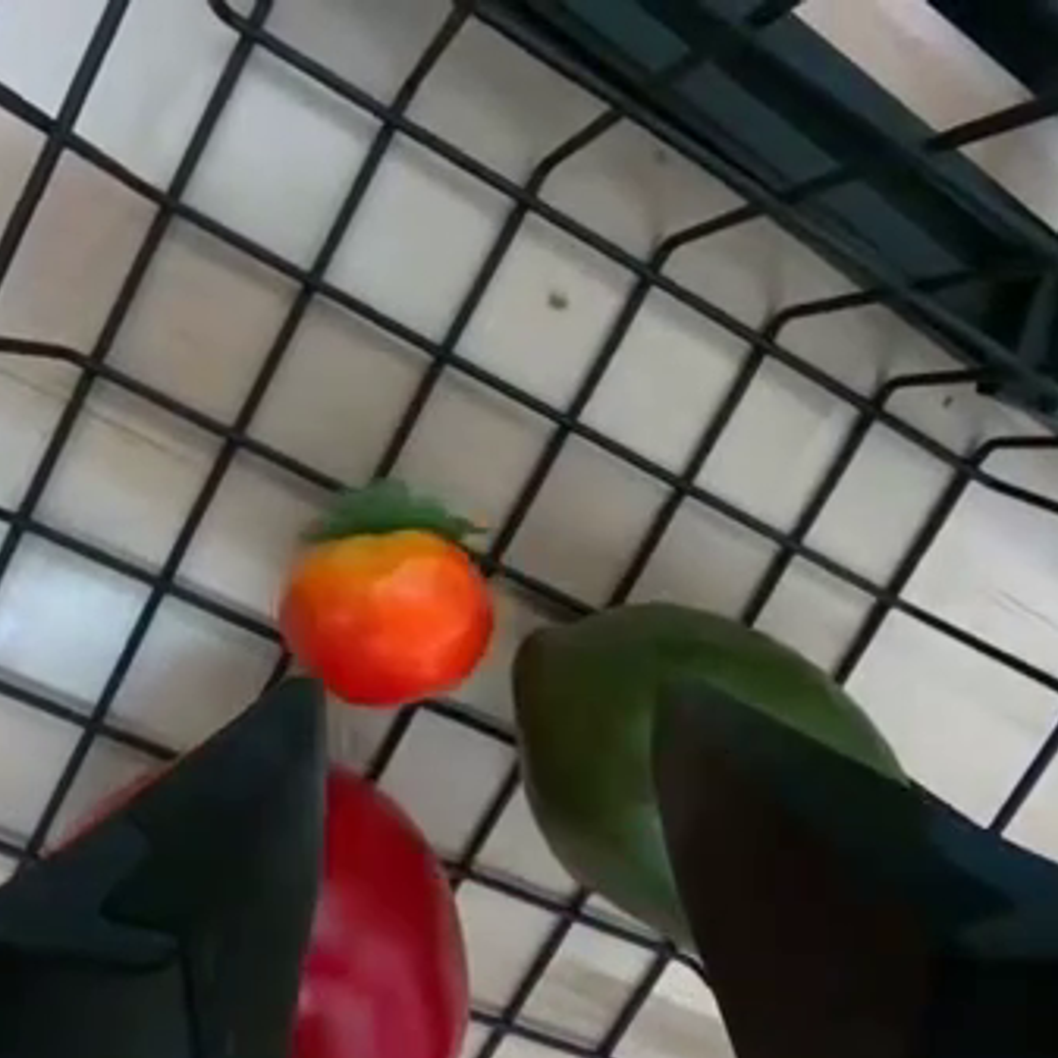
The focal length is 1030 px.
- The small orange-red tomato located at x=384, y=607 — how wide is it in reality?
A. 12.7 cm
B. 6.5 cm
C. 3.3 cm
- C
